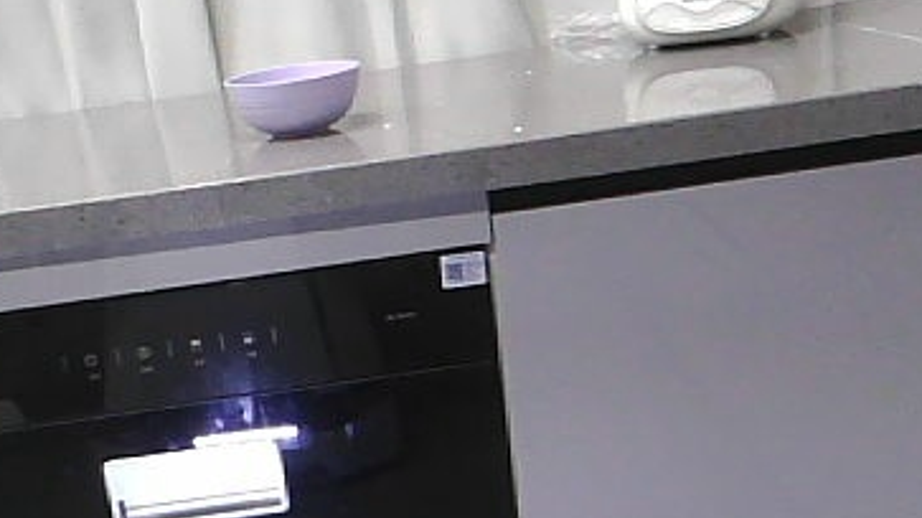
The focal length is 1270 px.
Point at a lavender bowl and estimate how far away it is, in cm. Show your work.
Position in the image: (298, 97)
Edge pixels: (236, 109), (354, 91)
Apparent size = sqrt((354 - 236)^2 + (109 - 91)^2) = 119 px
Actual size: about 11.4 cm
Depth = focal length * actual size / apparent size = 1270 * 11.4 / 119 = 121.7 cm
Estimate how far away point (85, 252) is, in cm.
109.4
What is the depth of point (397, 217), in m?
1.098
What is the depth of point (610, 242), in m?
1.108
